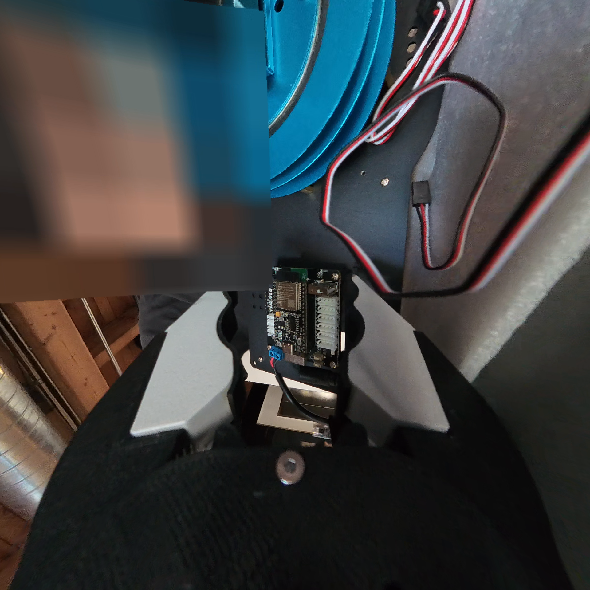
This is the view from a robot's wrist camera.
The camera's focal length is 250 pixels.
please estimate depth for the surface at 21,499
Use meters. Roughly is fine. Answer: 1.49 m
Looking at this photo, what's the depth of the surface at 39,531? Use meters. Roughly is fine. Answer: 0.05 m
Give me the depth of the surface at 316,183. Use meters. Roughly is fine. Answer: 0.17 m
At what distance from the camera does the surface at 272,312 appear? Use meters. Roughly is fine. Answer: 0.19 m
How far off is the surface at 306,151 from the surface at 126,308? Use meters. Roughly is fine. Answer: 3.31 m
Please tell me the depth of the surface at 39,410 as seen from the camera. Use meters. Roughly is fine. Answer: 1.51 m
